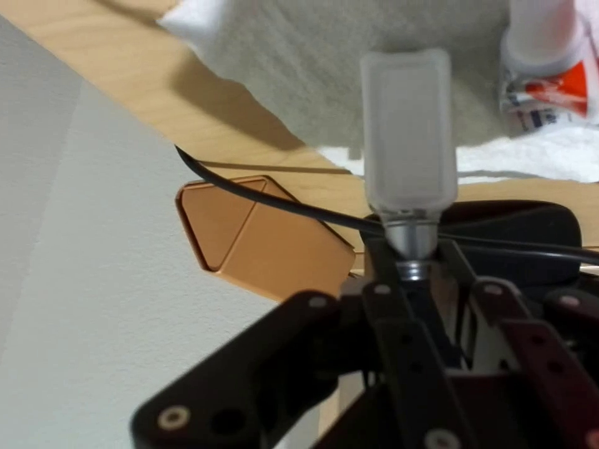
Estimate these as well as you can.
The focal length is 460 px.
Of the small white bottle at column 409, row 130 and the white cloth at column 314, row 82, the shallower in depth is the small white bottle.
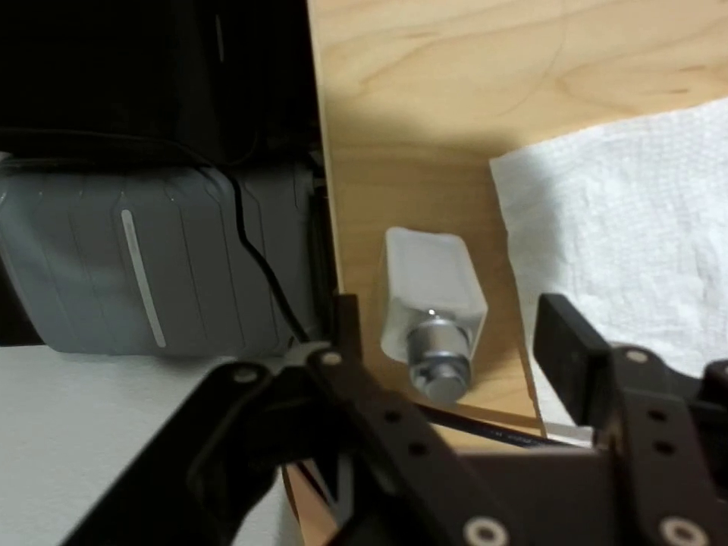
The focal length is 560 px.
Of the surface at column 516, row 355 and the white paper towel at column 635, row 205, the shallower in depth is the white paper towel at column 635, row 205.
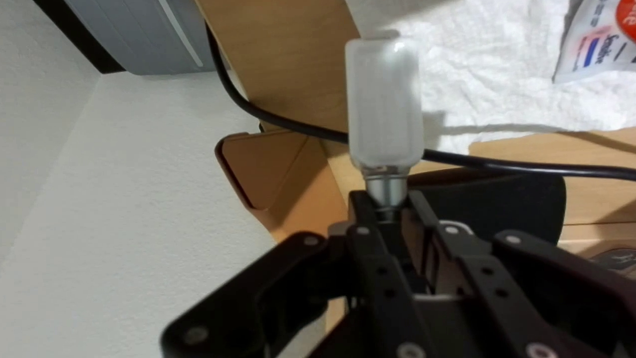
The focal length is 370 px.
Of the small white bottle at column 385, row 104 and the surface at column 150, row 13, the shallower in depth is the small white bottle at column 385, row 104.
